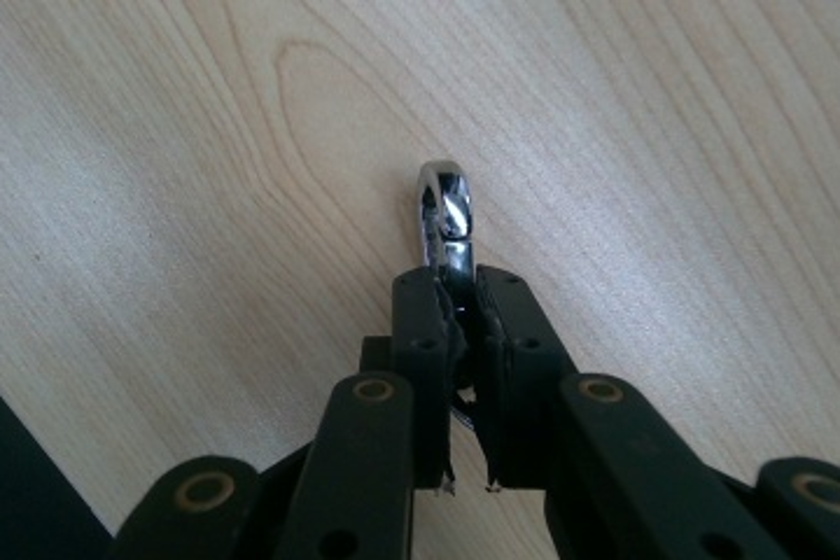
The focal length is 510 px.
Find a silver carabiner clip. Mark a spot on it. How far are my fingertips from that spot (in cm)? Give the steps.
Where the fingertips would meet: pixel (452, 309), depth ≈ 11.2 cm
Silver carabiner clip: pixel (444, 194), depth ≈ 8.2 cm
Forward = object depth − fingertip depth = 8.2 − 11.2 = -3.0 cm
Right of the fingertips ≈ -0.4 cm
Down from the fingertips ≈ -2.0 cm
Distance = √(forward² + right² + down²) = √((-3.0)² + (-0.4)² + (-2.0)²) = 3.6 cm
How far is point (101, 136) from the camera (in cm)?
11.2
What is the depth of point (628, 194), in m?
0.119
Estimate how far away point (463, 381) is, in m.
0.088
